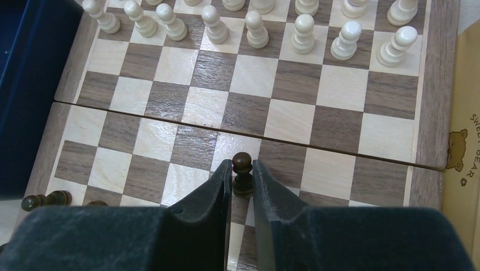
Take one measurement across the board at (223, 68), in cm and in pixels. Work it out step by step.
True size: about 26.8 cm
Edge pixels: (86, 58), (450, 85)
Size in pixels = sqrt((450 - 86)^2 + (85 - 58)^2) = 365 px
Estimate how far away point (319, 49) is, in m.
0.171
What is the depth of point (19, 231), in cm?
3.2
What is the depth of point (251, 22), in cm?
15.6
